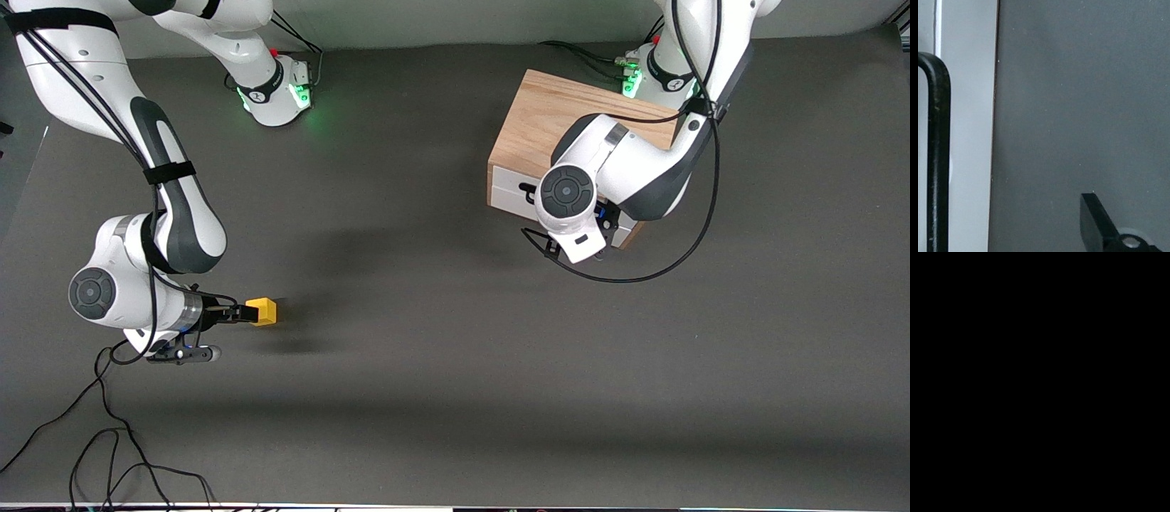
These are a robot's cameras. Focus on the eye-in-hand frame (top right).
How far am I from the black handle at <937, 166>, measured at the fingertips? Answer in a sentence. The gap from the gripper tips to the black handle at <937, 166> is around 39 millimetres.
